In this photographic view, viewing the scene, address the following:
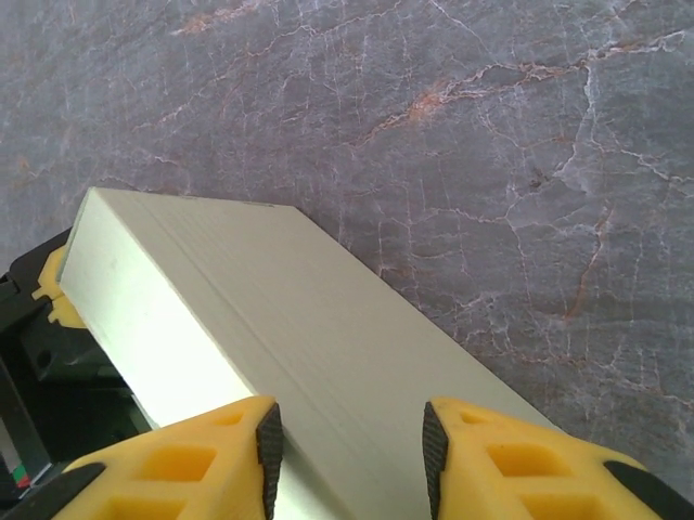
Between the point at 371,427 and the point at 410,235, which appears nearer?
the point at 371,427

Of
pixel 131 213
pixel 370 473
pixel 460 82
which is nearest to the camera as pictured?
pixel 370 473

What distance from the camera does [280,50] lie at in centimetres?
22.2

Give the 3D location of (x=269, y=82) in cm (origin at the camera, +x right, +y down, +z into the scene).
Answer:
(-4.4, -9.3, 22.5)

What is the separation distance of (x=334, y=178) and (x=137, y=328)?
0.117 m

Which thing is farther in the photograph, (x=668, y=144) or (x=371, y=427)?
(x=668, y=144)

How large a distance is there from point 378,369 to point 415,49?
0.448 ft

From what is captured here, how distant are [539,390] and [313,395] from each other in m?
0.096

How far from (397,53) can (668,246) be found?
5.13 inches

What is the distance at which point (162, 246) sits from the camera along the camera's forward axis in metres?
0.122

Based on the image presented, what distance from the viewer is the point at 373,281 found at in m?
0.185

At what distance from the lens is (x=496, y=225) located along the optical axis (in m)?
0.166

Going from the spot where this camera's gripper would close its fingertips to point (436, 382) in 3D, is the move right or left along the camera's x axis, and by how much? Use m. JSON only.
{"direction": "right", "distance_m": 0.028}

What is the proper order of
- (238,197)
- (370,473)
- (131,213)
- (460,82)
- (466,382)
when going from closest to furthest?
(370,473) → (131,213) → (466,382) → (460,82) → (238,197)

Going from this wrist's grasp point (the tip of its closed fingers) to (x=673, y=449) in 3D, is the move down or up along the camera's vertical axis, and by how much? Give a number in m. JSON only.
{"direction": "down", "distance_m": 0.028}

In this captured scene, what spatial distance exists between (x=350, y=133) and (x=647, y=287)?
5.29 inches

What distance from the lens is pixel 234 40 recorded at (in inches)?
9.39

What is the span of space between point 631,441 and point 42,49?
1.566 feet

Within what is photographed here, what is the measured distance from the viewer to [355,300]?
162 mm

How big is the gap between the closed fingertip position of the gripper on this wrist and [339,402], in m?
0.018

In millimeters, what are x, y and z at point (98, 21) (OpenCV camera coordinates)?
(-188, -175, 311)

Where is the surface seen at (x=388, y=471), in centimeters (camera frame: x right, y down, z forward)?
(0.9, 5.0, 9.9)

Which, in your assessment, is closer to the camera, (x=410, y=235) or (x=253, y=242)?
(x=253, y=242)

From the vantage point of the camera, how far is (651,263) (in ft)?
0.459

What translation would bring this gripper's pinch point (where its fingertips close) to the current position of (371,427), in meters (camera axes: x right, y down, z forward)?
(0.005, 0.009, 0.015)

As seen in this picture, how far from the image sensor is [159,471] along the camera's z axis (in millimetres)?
68

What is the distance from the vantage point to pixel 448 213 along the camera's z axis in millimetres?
176
